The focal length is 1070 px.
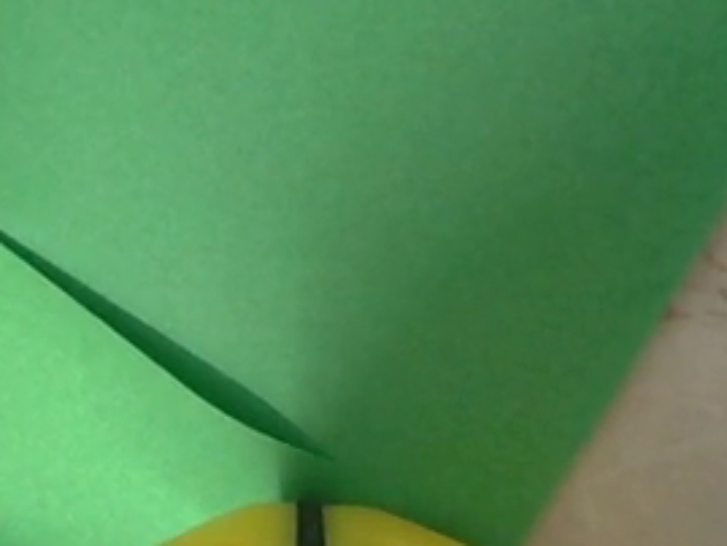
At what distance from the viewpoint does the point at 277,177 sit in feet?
0.26

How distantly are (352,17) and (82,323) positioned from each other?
4.2 cm

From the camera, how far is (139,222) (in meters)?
0.09

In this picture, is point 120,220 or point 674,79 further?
point 120,220

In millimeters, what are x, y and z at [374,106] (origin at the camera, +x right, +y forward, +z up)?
(1, 74, 12)

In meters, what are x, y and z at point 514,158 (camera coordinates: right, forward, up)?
(0.010, 0.071, 0.008)

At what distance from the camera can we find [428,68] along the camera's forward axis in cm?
7.1

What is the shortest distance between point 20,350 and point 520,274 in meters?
0.05

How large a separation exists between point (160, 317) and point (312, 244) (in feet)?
0.06

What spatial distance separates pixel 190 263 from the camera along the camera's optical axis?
0.09 meters

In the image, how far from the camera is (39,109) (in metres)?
0.09

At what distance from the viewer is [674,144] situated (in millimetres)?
66

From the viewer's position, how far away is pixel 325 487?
93mm

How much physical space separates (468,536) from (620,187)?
34 millimetres

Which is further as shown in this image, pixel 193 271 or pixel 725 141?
pixel 193 271

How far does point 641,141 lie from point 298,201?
2.6 centimetres

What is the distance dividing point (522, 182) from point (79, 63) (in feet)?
0.12

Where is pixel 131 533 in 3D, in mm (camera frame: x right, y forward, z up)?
(-23, 106, -25)

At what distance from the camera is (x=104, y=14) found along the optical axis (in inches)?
3.18

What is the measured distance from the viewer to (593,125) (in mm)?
68
